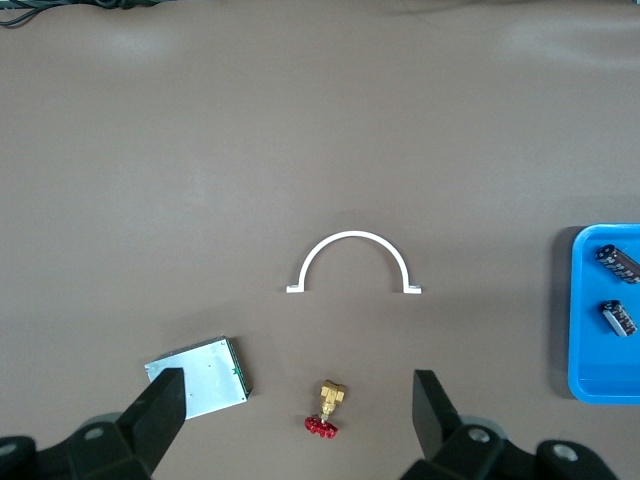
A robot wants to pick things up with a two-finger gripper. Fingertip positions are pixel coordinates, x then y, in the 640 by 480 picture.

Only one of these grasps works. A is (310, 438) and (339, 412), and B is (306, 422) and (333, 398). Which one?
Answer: A

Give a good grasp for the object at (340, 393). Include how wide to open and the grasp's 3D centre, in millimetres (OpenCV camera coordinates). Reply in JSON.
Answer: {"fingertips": [[314, 401], [338, 410]], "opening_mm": 40, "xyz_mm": [5, 251, 599]}

